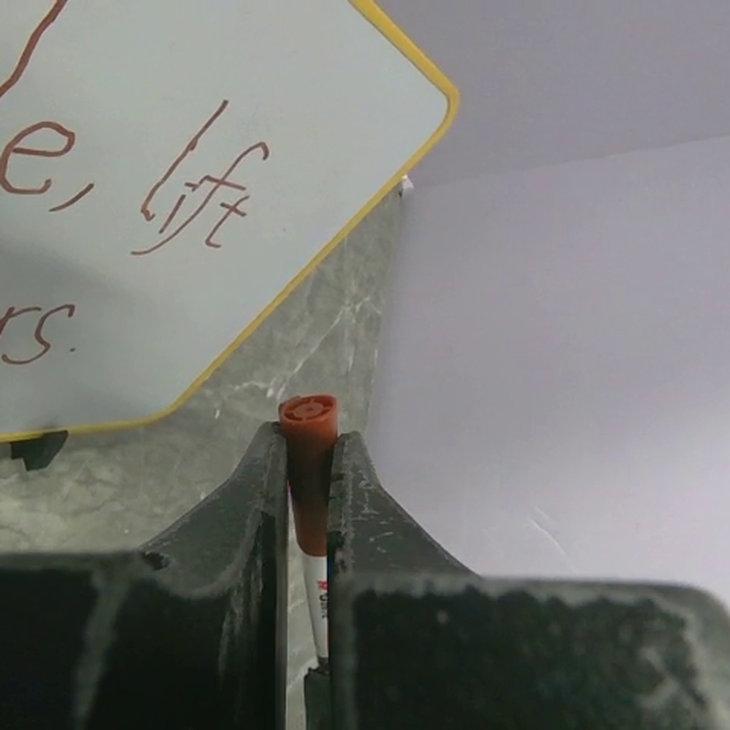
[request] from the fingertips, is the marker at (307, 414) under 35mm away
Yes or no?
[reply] Yes
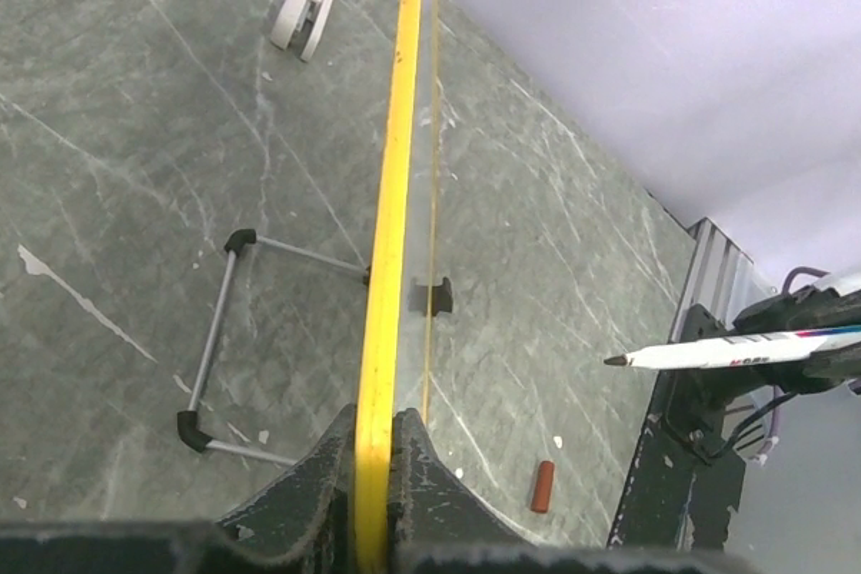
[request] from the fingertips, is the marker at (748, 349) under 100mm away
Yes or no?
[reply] No
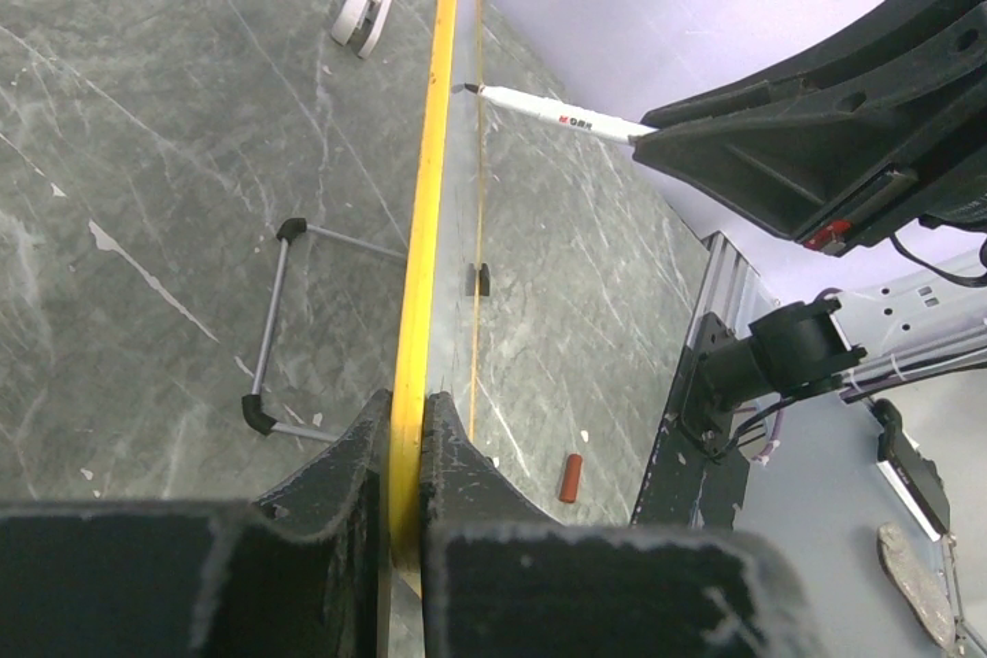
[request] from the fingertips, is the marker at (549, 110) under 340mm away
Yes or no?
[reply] Yes
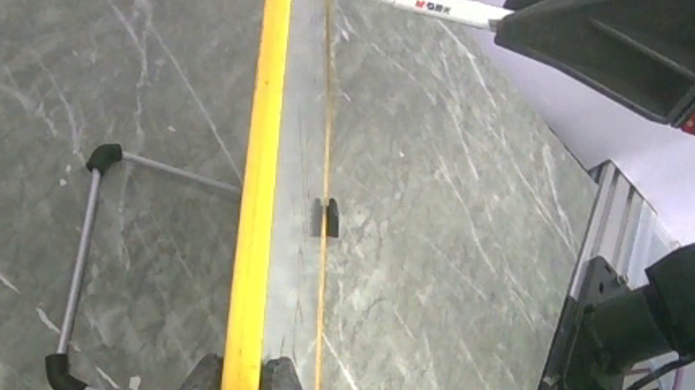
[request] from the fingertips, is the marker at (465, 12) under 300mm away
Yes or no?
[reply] Yes
